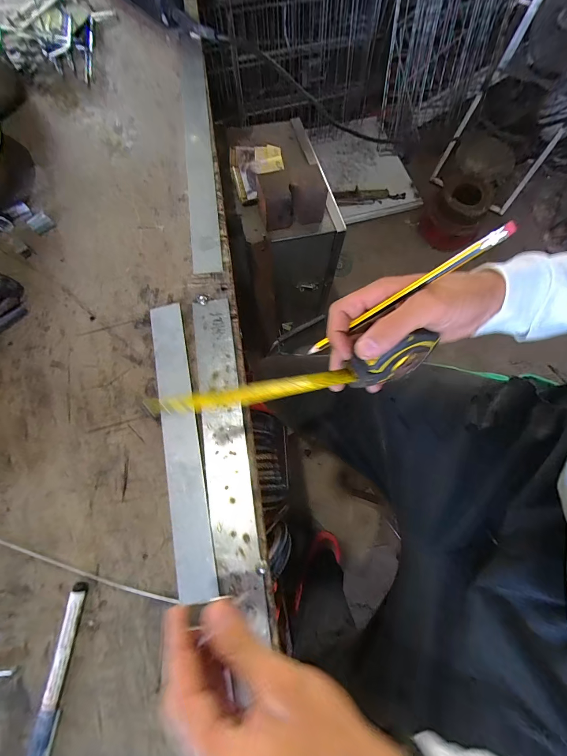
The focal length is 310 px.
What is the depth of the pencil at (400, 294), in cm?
25.2
